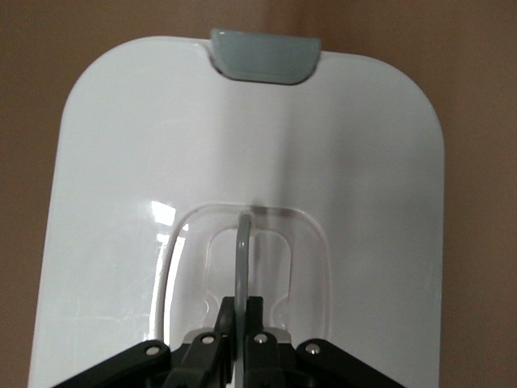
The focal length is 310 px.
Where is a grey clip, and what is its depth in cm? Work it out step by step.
Position in the image: (252, 56)
Edges: (212, 53), (317, 63)
Apparent size = √((317 - 212)² + (63 - 53)²) = 105 px
Real size ≈ 7.5 cm
Distance from the camera = focal length · real size / apparent size = 310 · 7.5 / 105 = 22.1 cm
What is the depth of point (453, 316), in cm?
33.1
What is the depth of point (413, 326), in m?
0.210
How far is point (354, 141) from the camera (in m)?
0.224
